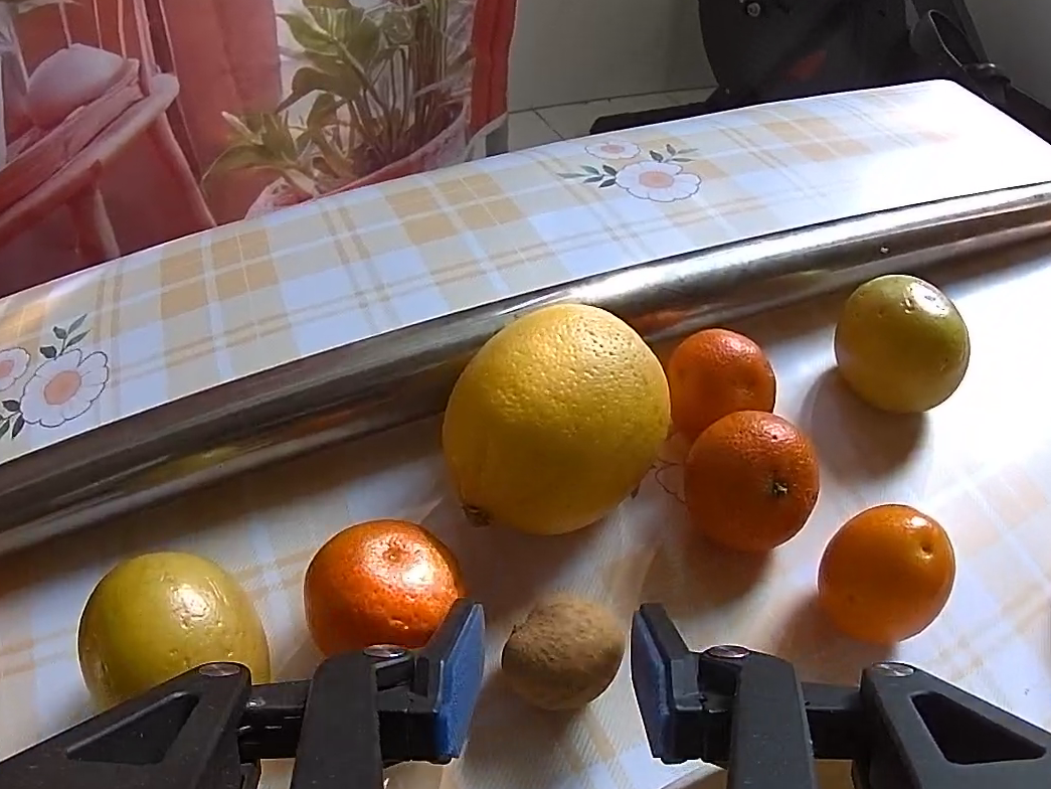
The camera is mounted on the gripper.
Q1. How wide does the hand have to open to take the small brown fruit at column 563, row 651 (inches)? A rough figure will do. Just the number.
A1. 1

Q2. For a 1in opening, is the large yellow citrus fruit at column 557, row 416 narrow enough? True or false?
A2. False

Q3. Camera-to-large yellow citrus fruit at column 557, row 416 range (inches)? A rough figure will do. Just the number.
A3. 7

Q4. What's the camera's distance to the small brown fruit at column 563, row 651 (inches)? A rough figure will do. Just the number.
A4. 7

